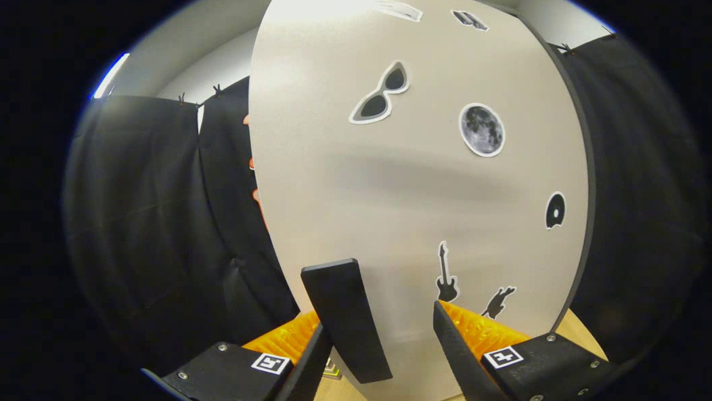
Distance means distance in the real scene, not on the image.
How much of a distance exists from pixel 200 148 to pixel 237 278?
2.309ft

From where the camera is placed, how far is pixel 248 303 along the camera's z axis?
83.8cm

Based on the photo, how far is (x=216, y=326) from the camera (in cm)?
73.7

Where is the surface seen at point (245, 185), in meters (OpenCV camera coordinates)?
(-0.442, -0.074, 0.806)

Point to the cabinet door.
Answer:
(412, 185)

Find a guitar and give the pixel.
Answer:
(445, 280)

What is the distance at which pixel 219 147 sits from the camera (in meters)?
0.802

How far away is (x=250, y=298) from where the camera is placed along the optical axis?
0.852 metres

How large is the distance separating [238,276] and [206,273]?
16.4 centimetres

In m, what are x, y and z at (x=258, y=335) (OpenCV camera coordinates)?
(-0.512, 0.736, 0.817)

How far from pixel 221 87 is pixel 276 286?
42.93 inches

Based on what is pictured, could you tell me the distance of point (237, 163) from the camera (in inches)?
31.45

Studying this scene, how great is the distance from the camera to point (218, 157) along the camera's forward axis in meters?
0.808

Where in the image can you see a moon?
(482,129)

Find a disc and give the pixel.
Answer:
(555, 210)

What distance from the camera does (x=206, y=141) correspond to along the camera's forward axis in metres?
0.816

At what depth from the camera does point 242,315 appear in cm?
81.0
